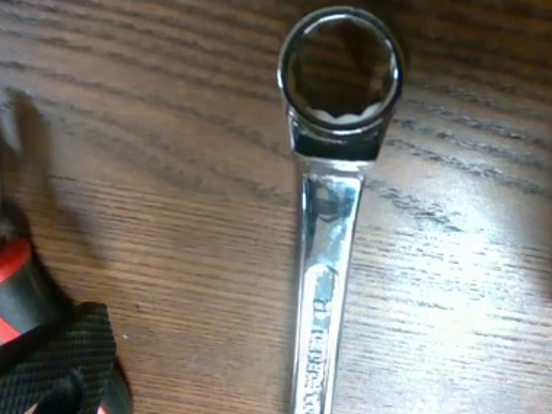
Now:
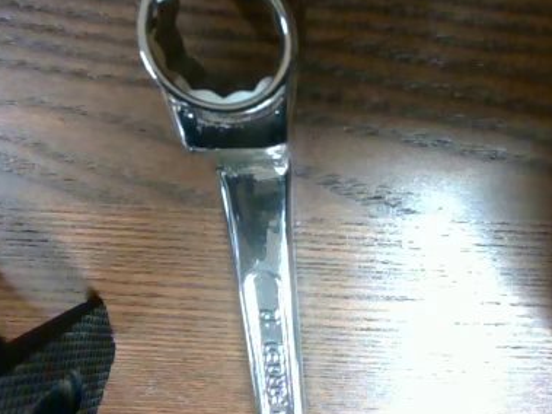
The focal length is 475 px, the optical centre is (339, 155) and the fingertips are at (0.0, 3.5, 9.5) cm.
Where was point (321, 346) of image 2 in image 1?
[354, 341]
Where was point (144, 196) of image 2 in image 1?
[229, 189]
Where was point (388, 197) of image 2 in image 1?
[438, 214]
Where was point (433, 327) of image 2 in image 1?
[457, 335]
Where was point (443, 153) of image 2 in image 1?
[492, 183]
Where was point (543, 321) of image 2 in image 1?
out of view
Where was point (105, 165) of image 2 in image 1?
[202, 159]
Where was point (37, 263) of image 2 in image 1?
[121, 236]
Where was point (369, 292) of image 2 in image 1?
[406, 296]
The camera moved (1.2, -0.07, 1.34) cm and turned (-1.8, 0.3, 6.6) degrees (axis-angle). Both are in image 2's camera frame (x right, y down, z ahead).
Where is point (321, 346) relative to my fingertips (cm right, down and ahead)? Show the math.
Same point in image 1: (354, 341)
Lens distortion: small
With the camera's turn undone = (354, 341) rotated by (1.8, -0.3, -6.6) degrees = (372, 321)
Parallax in x = 372 - 321 = 51 px
Pixels from centre = 372 - 339 = 33 px
Depth = (focal length * move right - pixels from centre * move ahead) / parallax = (475 * 1.2 - 33 * 1.34) / 51 = (570 - 44.22) / 51 = 525.78 / 51 = 10.3 cm
Right of the camera = (x - centre x) * depth / focal length = (321 - 339) * 10.3 / 475 = -0.4 cm
Down from the camera = (y - centre y) * depth / focal length = (346 - 155) * 10.3 / 475 = 4.1 cm
From the fingertips = (right, down, depth) - fingertips = (-0.4, 4.1, 10.3) - (0.0, 3.5, 9.5) = (-0.4, 0.6, 0.8) cm
Would the fingertips close on that exact spot? yes
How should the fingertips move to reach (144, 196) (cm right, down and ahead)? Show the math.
Same point in image 1: (229, 189)
Lens distortion: small
With the camera's turn undone = (229, 189) rotated by (1.8, -0.3, -6.6) degrees = (230, 187)
Parallax in x = 230 - 144 = 86 px
Pixels from centre = 230 - 339 = -109 px
Depth = (focal length * move right - pixels from centre * move ahead) / parallax = (475 * 1.2 - (-109) * 1.34) / 86 = (570 - (-146.06)) / 86 = 716.06 / 86 = 8.3 cm
Right of the camera = (x - centre x) * depth / focal length = (144 - 339) * 8.3 / 475 = -3.4 cm
Down from the camera = (y - centre y) * depth / focal length = (196 - 155) * 8.3 / 475 = 0.7 cm
From the fingertips = (right, down, depth) - fingertips = (-3.4, 0.7, 8.3) - (0.0, 3.5, 9.5) = (-3.4, -2.8, -1.2) cm
Would the fingertips close on that exact spot? no
